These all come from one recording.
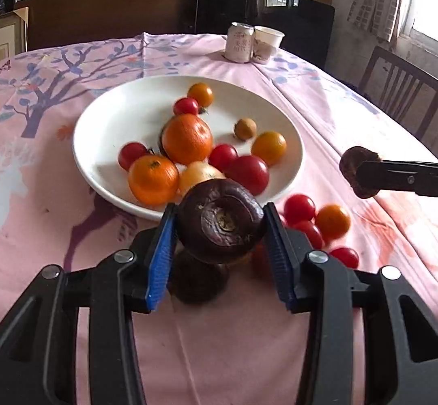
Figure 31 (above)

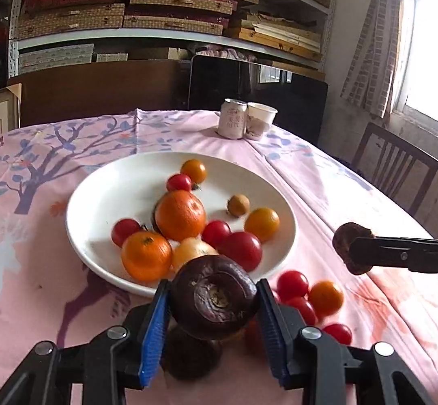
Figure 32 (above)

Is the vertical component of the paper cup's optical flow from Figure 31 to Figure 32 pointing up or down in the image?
Down

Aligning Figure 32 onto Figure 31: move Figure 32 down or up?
Up

